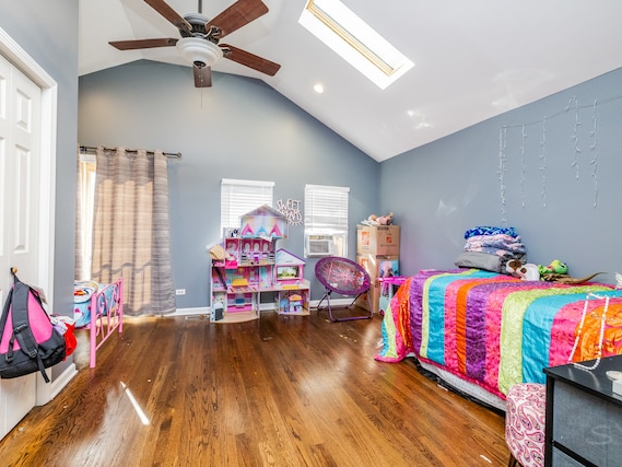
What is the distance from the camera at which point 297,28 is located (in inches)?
121

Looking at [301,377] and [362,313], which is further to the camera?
[362,313]

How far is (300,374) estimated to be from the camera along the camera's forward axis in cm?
243

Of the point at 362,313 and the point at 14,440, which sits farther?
the point at 362,313

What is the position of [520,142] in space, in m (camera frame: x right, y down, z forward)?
(2.02, -0.88, 2.85)

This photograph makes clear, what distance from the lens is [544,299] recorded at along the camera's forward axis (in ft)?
5.94

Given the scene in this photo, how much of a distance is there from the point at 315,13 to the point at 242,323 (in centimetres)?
366

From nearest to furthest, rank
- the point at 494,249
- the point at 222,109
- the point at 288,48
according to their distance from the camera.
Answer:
the point at 494,249 → the point at 288,48 → the point at 222,109

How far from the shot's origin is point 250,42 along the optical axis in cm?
347

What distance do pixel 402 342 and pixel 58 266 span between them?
2866mm

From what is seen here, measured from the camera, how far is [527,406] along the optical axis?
1.28 metres

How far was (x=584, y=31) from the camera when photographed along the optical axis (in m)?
2.04

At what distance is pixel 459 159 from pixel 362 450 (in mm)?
3165

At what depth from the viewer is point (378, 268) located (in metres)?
4.34

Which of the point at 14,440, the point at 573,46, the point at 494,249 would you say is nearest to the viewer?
the point at 14,440

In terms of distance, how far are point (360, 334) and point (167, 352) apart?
2077 mm

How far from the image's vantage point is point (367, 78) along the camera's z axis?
10.8 feet

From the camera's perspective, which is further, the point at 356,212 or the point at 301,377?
the point at 356,212

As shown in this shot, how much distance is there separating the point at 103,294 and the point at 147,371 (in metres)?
0.92

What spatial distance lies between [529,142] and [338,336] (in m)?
2.74

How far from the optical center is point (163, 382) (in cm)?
225

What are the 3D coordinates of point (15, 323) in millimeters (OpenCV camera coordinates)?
(-1583, 480, 1512)

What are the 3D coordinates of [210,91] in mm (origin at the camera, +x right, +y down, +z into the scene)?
(-1459, -2054, 4150)
